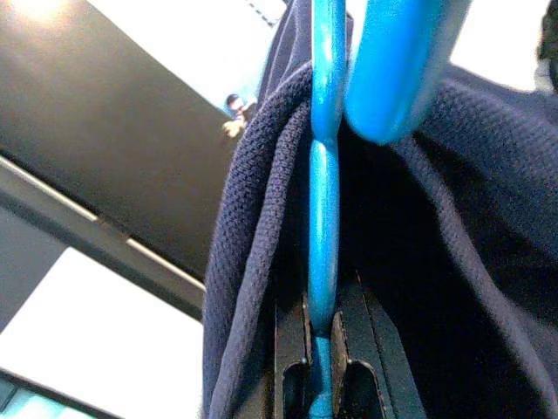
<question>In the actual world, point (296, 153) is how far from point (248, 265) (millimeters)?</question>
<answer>26 millimeters</answer>
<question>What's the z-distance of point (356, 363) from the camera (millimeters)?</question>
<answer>65 millimeters</answer>
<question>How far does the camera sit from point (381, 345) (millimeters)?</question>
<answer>68 millimeters</answer>
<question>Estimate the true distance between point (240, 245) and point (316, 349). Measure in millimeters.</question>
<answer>27 millimeters</answer>
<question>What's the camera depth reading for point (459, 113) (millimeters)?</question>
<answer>67 millimeters</answer>
